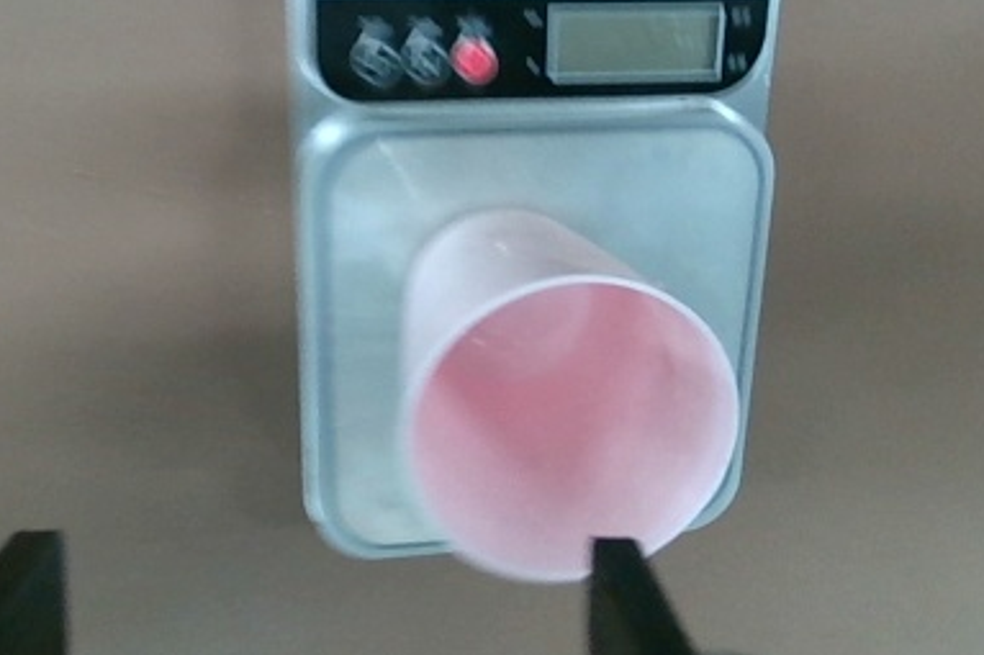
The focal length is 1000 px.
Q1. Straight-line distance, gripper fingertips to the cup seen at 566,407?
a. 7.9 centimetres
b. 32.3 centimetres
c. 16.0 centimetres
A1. c

